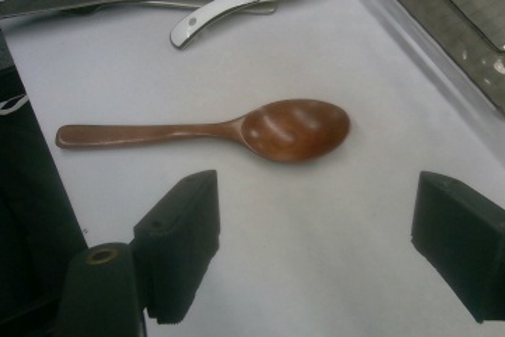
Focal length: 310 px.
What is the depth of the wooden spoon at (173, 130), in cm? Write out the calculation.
Physical size: about 18.0 cm
Endpoints: (59, 130), (348, 130)
Size in the image = 348 - 59 = 289 px
Distance from the camera = focal length * physical size / size in the image = 310 * 18.0 / 289 = 19.3 cm
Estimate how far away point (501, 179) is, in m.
0.191
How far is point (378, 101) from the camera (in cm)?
20.6
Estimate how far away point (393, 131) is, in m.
0.200
